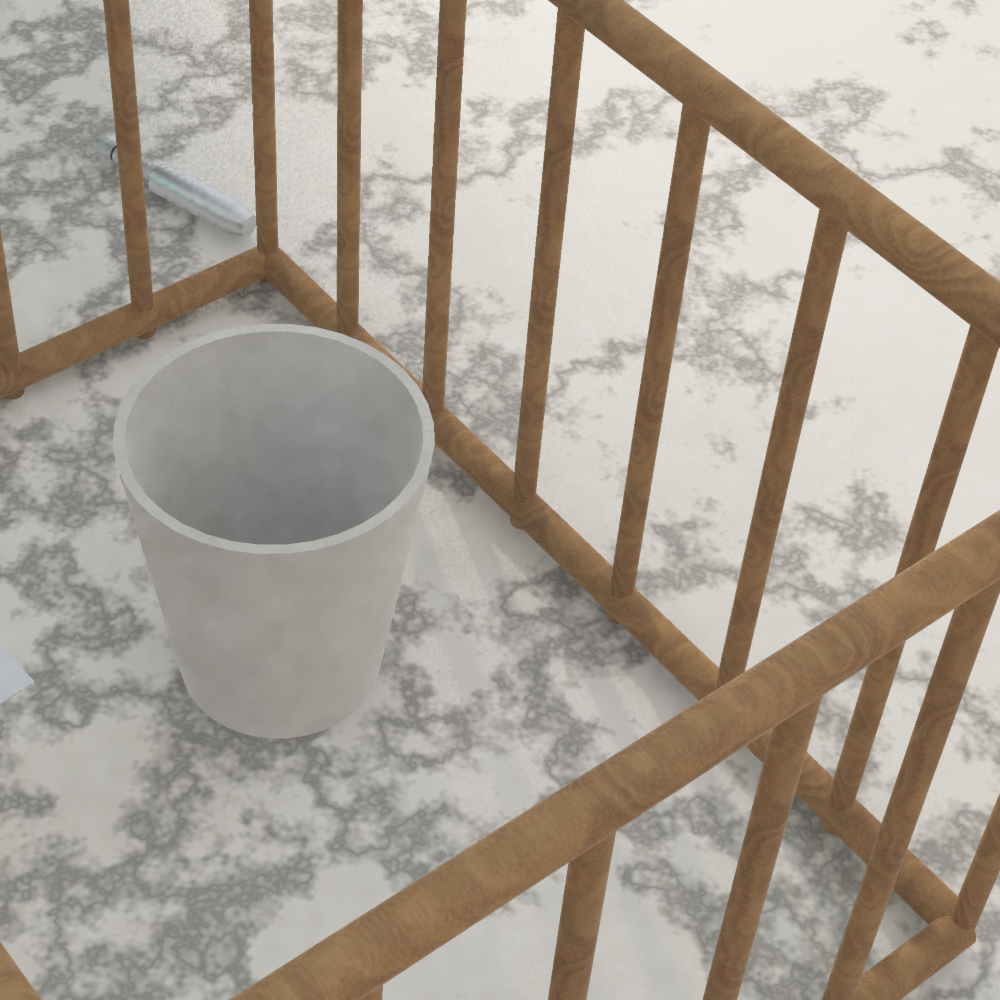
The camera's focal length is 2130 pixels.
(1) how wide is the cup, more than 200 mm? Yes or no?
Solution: No.
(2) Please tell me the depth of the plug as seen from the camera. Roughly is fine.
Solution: 744 mm.
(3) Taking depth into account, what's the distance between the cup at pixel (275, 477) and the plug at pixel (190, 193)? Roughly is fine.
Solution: 173 mm.
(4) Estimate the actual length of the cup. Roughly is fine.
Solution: 113 mm.
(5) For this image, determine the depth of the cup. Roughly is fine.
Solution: 611 mm.
